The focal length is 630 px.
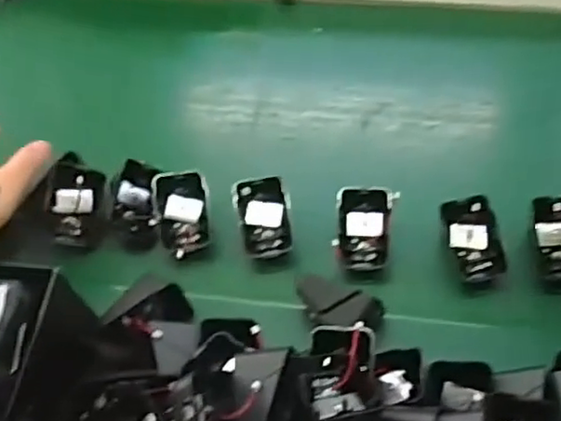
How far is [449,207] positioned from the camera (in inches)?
19.64

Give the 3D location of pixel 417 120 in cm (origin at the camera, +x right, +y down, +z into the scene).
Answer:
(13.9, -8.8, 62.0)

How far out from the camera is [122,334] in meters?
0.460

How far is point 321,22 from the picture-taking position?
75.6cm

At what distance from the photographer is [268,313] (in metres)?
0.509

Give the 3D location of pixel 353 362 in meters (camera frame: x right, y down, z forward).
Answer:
(0.047, 0.097, 0.389)

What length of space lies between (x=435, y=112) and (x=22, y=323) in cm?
43.6

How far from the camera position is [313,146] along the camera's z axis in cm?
56.3

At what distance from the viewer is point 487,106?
62.8cm

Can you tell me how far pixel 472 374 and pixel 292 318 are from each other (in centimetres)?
15.4

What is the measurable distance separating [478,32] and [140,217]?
0.416 meters

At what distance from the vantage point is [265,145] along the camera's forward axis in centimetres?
62.2

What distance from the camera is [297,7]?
760mm

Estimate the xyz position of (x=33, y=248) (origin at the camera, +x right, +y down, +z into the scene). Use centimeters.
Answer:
(-21.6, 3.5, 58.2)

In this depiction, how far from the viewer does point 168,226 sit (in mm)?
546
